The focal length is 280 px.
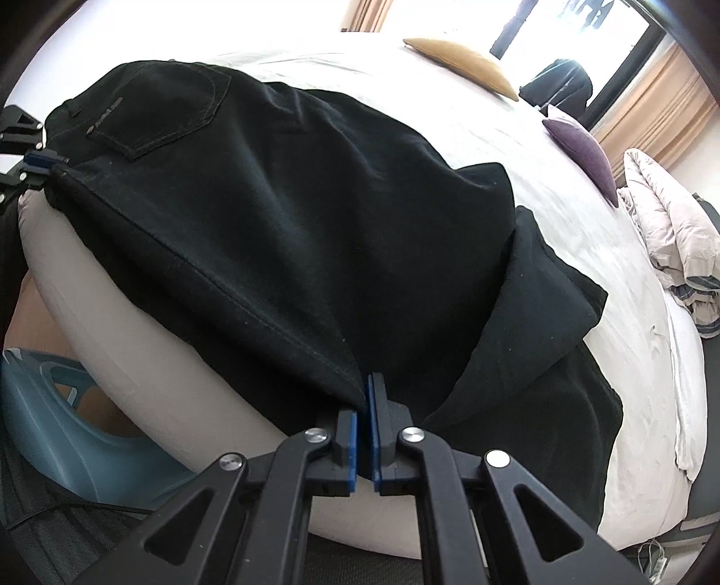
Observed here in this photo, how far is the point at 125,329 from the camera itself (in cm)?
10.1

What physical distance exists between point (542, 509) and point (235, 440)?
119 mm

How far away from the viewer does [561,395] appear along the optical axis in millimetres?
177

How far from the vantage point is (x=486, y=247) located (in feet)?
0.587

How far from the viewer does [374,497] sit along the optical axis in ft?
0.360

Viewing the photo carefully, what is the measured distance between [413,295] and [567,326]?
0.151 meters

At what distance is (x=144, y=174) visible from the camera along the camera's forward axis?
0.407ft

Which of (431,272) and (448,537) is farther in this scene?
(431,272)

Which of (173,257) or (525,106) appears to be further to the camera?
(525,106)

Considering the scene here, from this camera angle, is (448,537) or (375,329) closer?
(448,537)

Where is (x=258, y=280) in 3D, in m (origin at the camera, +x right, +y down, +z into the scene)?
(-0.046, -0.013, 0.121)

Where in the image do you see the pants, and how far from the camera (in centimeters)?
[293,216], 14.6 centimeters

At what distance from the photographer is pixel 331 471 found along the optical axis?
2.70 inches

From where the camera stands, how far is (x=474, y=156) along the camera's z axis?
26.8cm

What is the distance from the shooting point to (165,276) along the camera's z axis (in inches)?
3.92

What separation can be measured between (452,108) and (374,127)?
0.261 metres

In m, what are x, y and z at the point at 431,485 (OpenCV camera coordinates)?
(0.018, 0.043, 0.056)
